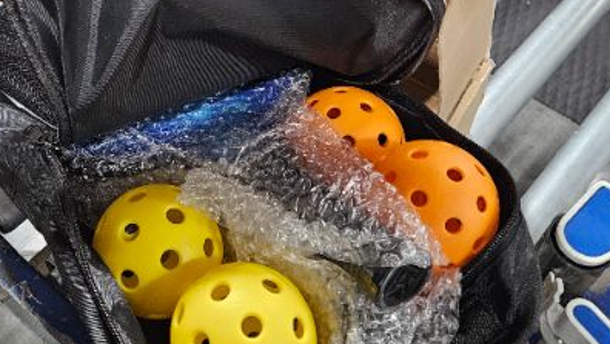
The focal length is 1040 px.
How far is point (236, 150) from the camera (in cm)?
58.1
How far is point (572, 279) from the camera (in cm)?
58.2
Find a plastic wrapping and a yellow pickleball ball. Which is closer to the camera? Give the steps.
Plastic wrapping: at (293, 219), depth ≈ 54.4 cm
Yellow pickleball ball: at (244, 340), depth ≈ 48.4 cm
Compare the depths: 48.4 < 54.4
Closer to the camera: yellow pickleball ball
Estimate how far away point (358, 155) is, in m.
0.547
